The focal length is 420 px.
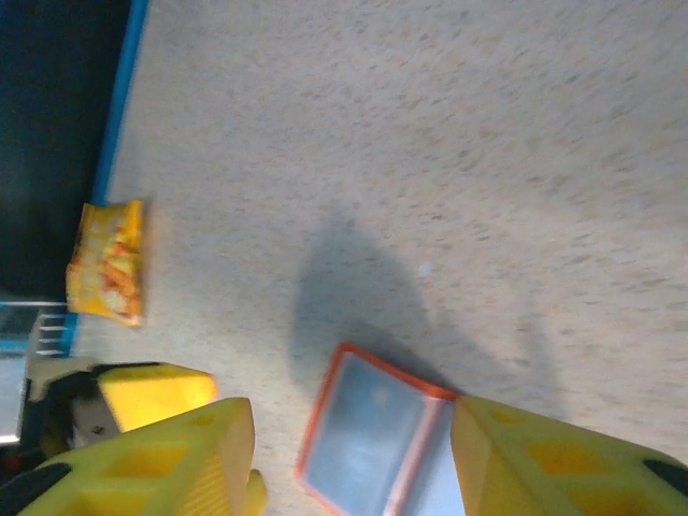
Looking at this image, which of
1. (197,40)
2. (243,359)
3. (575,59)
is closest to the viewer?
(575,59)

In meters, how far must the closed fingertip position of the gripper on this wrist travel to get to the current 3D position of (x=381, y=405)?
0.154

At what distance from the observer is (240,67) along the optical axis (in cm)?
37.6

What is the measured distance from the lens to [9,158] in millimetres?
496

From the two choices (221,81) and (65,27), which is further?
(65,27)

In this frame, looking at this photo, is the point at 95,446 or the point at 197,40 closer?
the point at 95,446

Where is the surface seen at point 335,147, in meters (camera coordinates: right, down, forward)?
(-0.007, -0.081, 0.298)

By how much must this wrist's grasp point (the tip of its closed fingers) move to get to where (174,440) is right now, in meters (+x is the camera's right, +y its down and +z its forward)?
(-0.031, -0.004, -0.022)

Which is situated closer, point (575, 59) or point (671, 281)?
point (671, 281)

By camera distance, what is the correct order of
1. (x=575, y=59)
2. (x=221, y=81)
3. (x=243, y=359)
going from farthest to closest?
(x=221, y=81) > (x=243, y=359) > (x=575, y=59)

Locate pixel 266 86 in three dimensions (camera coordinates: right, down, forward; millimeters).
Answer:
(-67, -148, 352)

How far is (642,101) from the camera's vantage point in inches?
7.43

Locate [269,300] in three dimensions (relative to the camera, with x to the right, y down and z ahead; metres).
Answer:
(-0.059, 0.030, 0.328)

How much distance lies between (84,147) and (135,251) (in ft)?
0.690

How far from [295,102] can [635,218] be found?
9.63 inches

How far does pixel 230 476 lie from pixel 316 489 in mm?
208

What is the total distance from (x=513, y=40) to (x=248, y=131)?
0.720ft

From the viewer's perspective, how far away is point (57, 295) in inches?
22.72

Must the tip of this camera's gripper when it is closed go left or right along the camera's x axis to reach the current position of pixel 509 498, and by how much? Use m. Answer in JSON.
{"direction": "right", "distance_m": 0.023}

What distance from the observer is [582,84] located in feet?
0.671

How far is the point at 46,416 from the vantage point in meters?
0.198

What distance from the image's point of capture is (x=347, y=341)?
278 millimetres

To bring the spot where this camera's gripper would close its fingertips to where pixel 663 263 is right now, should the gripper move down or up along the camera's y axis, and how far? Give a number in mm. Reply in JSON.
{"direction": "up", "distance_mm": 34}

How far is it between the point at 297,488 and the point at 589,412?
0.201m

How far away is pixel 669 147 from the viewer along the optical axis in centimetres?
18.1

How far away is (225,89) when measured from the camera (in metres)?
0.388

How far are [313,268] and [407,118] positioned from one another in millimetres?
119
